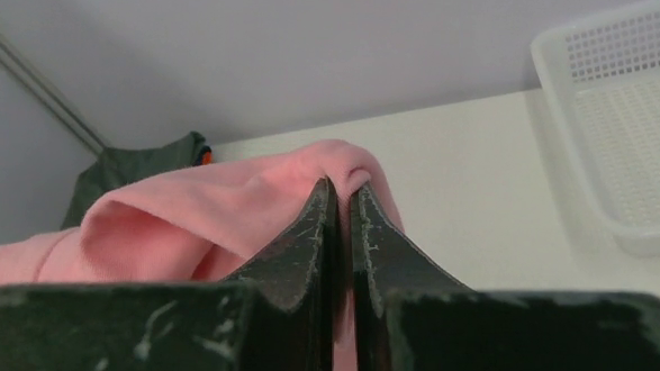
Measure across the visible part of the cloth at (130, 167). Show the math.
Actual span ≈ 24.2 cm
Edges: (73, 195), (200, 134)
Span in the image = √((200 - 73)² + (195 - 134)²) = 141 px
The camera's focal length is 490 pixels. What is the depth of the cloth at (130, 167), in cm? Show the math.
Distance = focal length × actual span / span in the image = 490 × 24.2 / 141 = 84.1 cm
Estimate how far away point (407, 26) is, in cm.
73.5
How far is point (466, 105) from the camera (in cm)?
78.9
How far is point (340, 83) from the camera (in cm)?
83.0
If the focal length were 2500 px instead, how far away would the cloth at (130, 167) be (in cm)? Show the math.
Distance = focal length × actual span / span in the image = 2500 × 24.2 / 141 = 429.1 cm
